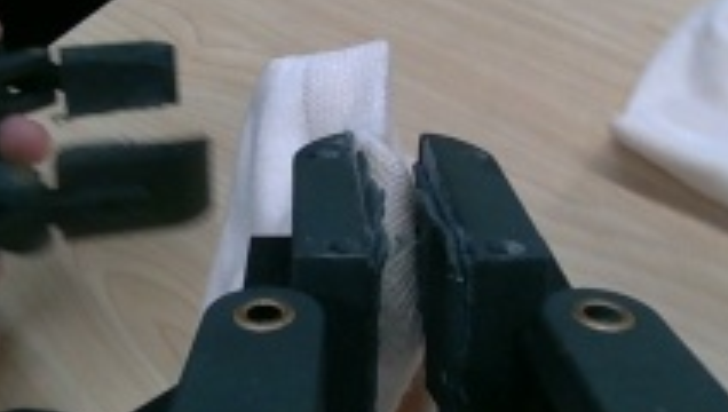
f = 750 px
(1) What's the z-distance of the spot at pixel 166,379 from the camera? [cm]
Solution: About 26.4 centimeters.
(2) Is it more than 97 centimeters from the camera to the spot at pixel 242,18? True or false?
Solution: false
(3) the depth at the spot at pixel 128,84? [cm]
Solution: Somewhere near 25.9 centimeters.
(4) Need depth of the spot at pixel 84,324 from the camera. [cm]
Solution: Roughly 28.8 centimeters from the viewpoint.
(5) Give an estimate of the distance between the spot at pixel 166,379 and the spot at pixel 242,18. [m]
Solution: Roughly 0.206 meters.
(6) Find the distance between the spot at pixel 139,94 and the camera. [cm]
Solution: That's 26.3 centimeters.
